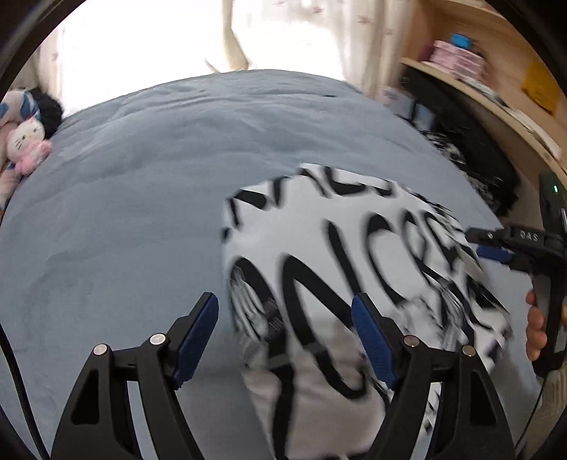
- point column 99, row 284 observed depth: 0.220 m.
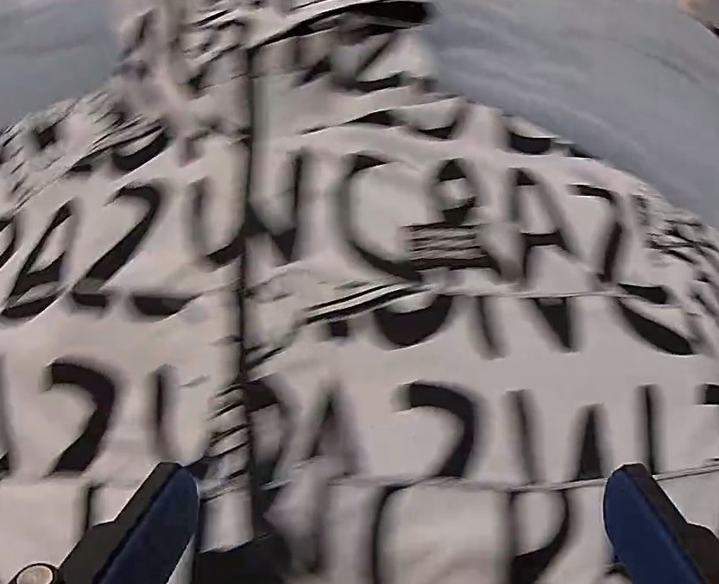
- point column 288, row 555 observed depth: 0.182 m.
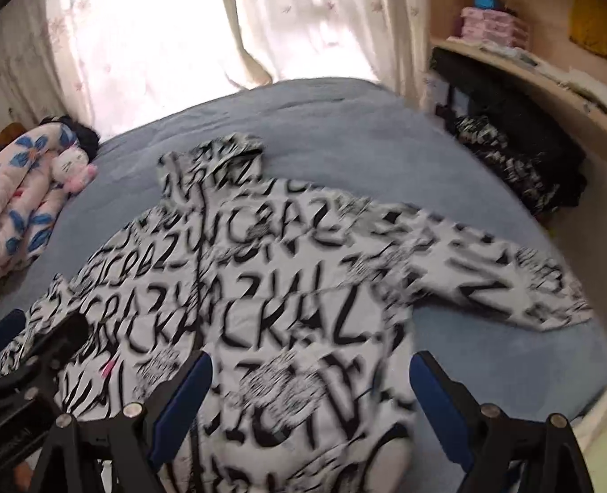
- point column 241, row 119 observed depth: 0.884 m.
